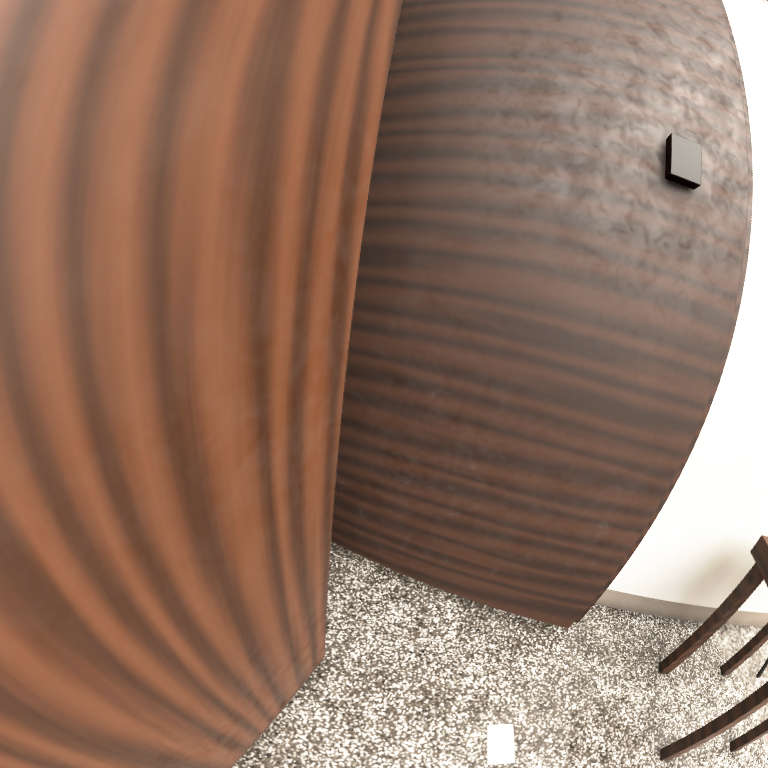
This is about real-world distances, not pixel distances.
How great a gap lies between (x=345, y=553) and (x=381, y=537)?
18.1cm

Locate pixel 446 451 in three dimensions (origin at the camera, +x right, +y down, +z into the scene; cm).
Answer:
(12.5, 13.5, 67.7)

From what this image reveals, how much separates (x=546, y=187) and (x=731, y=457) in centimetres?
75.8

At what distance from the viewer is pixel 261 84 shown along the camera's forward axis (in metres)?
0.14

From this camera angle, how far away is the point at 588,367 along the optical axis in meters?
0.52

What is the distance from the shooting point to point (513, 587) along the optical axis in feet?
2.28

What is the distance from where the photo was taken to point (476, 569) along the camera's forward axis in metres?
0.72

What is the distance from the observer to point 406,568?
0.82 meters

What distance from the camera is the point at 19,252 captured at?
0.07 m

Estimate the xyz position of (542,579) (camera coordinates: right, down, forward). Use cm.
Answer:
(36.9, 45.5, 65.6)

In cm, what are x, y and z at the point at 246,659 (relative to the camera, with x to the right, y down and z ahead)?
(-15.8, 31.7, 28.6)

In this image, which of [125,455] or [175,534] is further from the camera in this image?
[175,534]

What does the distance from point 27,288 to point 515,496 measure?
73.6cm

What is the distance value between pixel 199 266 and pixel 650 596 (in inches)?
49.10

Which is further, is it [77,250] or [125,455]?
[125,455]

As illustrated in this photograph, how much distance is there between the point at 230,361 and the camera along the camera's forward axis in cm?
19.7

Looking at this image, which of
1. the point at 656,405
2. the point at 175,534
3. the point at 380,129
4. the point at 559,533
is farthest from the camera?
the point at 559,533

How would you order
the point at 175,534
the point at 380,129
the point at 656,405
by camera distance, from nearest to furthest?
the point at 175,534 < the point at 656,405 < the point at 380,129

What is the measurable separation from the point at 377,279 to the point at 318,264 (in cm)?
40.8

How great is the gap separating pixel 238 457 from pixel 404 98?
0.68 m

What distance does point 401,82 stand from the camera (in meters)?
0.50

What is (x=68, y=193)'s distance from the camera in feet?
0.26

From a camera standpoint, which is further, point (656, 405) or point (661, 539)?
point (661, 539)
